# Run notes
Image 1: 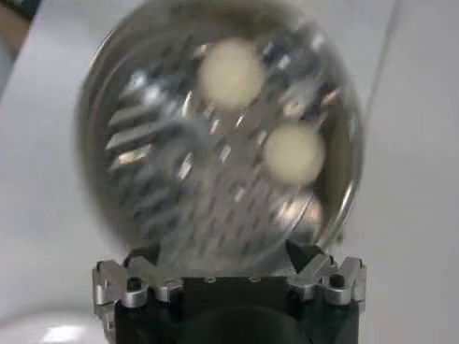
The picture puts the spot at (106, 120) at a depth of 32.3 centimetres.
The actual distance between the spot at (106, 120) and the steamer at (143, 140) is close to 4.4 centimetres.
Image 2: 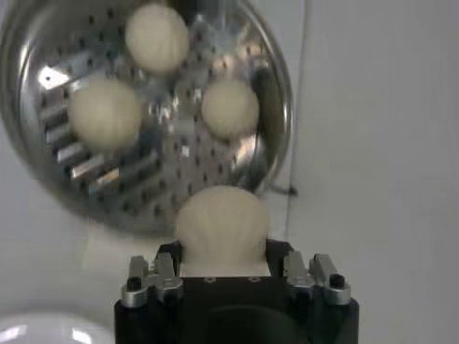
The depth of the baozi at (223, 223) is 22.5 centimetres.
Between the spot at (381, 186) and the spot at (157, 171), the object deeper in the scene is the spot at (381, 186).
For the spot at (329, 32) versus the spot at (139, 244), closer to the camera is the spot at (139, 244).
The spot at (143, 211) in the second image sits 35.2 centimetres from the camera.
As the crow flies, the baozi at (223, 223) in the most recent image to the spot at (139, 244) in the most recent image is 11.4 centimetres.
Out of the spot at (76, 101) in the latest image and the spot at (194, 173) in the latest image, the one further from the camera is the spot at (194, 173) in the latest image.
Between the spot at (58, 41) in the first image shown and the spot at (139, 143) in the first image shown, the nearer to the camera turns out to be the spot at (139, 143) in the first image shown.
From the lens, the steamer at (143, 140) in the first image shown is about 33.7 centimetres away.
